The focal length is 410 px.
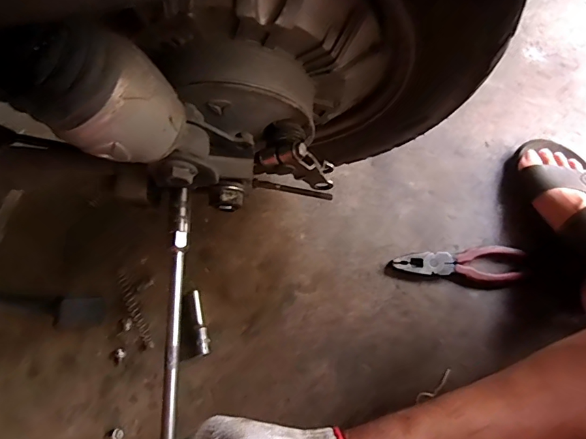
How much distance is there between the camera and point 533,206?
53.5 centimetres

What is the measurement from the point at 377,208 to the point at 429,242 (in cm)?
8.1

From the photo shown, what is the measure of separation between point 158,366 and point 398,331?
29.3cm

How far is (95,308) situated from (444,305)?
42.5cm

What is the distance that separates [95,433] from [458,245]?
1.628 feet

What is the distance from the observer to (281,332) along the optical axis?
1.671ft

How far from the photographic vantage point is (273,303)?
0.520 m

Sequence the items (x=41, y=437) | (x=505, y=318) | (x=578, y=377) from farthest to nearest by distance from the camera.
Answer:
(x=505, y=318)
(x=41, y=437)
(x=578, y=377)

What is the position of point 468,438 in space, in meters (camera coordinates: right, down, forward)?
(0.093, 0.116, 0.217)

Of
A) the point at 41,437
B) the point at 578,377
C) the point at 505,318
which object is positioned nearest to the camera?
the point at 578,377

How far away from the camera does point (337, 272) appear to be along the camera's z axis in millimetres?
529

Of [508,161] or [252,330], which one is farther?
[508,161]

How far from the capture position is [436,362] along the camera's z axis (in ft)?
1.639

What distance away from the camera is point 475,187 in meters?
0.566

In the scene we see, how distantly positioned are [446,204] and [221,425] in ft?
1.404

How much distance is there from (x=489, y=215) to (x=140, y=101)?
504 millimetres

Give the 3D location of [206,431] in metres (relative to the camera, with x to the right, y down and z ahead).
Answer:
(-0.052, 0.128, 0.248)

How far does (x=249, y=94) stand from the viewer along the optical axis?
0.254m

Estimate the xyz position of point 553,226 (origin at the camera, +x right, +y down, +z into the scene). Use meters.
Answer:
(0.328, 0.009, 0.518)

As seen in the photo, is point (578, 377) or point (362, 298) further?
point (362, 298)

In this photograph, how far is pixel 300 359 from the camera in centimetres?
49.6

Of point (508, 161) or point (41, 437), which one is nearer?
point (41, 437)

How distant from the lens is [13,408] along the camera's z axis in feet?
1.539
